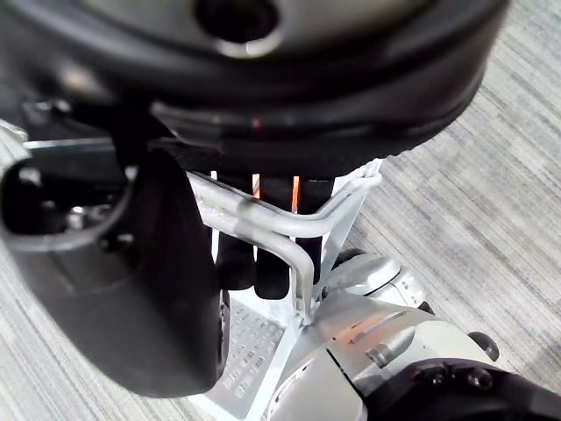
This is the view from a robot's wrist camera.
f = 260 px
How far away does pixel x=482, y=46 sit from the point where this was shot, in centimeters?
Maybe 4.8 cm.
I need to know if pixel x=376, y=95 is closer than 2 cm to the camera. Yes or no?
No.
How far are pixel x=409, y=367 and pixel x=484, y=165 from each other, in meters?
That's roughly 0.615 m.
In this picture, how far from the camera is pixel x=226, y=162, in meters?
0.067 m.
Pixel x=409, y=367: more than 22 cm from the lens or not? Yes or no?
No.
